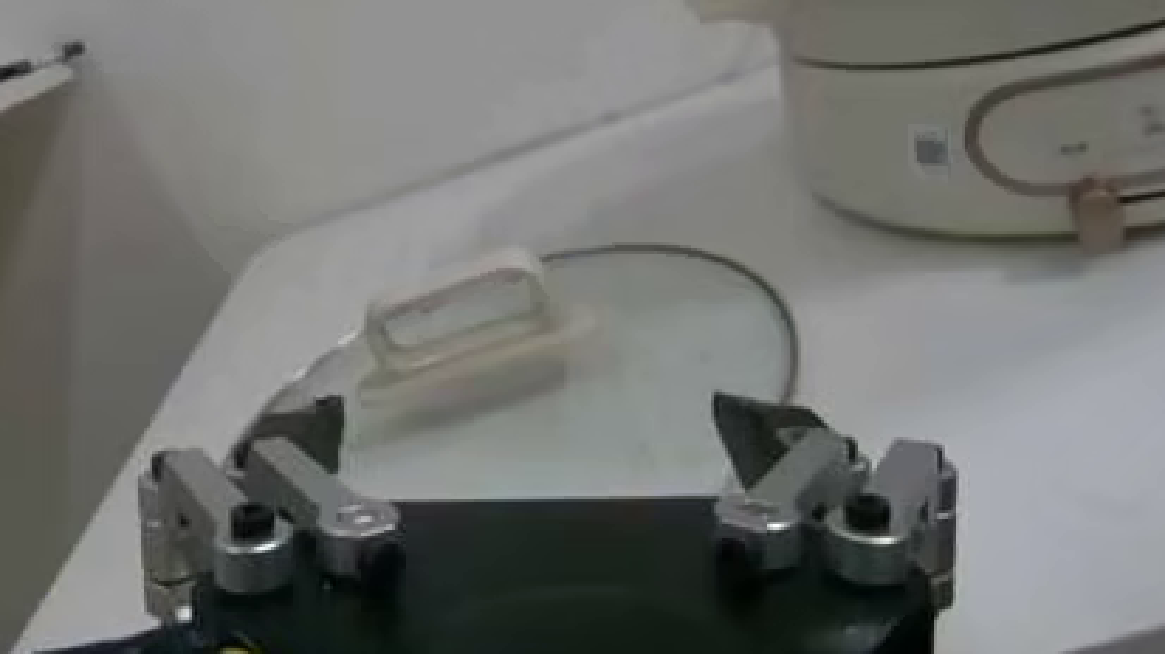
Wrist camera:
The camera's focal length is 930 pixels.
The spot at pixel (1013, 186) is 3.6 cm above the work surface.
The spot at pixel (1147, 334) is 0.0 cm above the work surface.
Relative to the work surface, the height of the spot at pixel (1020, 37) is 9.6 cm.
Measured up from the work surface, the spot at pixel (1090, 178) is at 3.7 cm.
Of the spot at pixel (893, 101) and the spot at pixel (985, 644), the spot at pixel (893, 101) is higher.
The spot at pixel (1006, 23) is 10.2 cm above the work surface.
